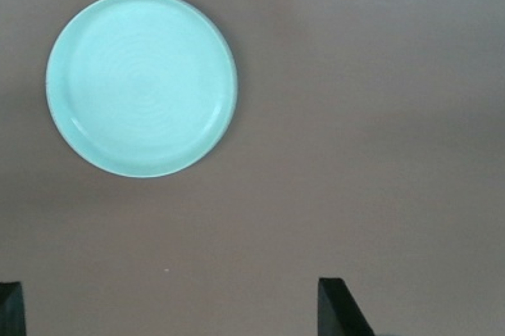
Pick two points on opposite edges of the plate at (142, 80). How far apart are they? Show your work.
True size ≈ 18.9 cm
Opposite edges: (46, 84), (236, 84)
Apparent size = 236 − 46 = 190 px
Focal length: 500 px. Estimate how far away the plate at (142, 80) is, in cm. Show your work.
Depth = focal length × true size / apparent size = 500 × 18.9 / 190 = 49.7 cm
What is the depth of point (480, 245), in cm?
53.9
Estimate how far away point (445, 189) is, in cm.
52.6
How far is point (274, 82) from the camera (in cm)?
50.6
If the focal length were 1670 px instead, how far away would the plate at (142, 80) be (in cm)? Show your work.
Depth = focal length × true size / apparent size = 1670 × 18.9 / 190 = 166.1 cm
